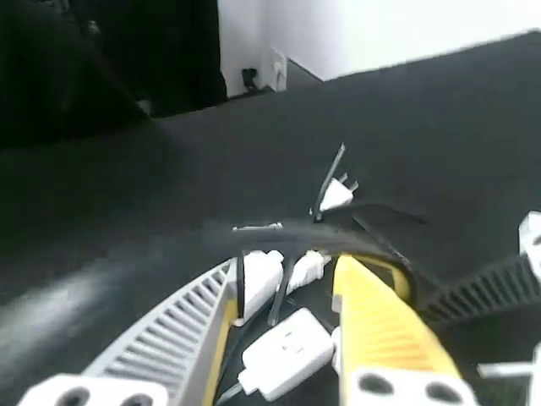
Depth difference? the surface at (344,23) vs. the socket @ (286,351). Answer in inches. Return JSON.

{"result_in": 37.6}

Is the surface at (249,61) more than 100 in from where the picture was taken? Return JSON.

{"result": false}

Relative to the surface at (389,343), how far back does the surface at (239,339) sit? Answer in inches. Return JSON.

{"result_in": 6.4}

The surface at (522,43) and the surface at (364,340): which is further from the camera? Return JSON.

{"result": "surface at (522,43)"}

